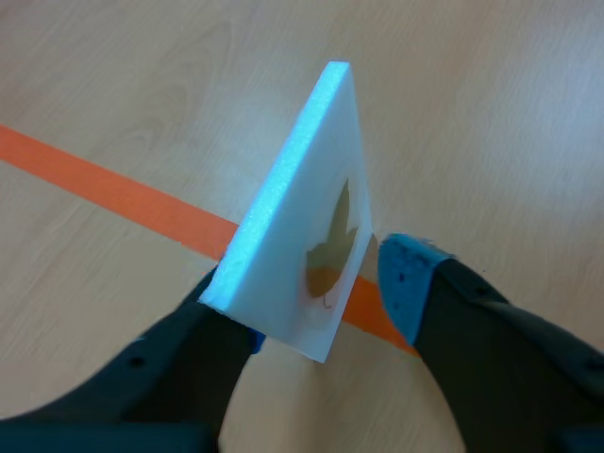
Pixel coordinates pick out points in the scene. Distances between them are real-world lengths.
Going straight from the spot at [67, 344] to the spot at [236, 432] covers 90 mm.
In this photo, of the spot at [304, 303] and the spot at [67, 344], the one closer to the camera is the spot at [304, 303].
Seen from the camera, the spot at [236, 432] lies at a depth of 141 mm.
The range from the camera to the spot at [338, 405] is 138 mm.
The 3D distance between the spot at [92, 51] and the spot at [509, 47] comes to 256 mm.
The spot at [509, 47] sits 187 mm from the camera.
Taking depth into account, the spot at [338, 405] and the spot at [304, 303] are 54 mm apart.
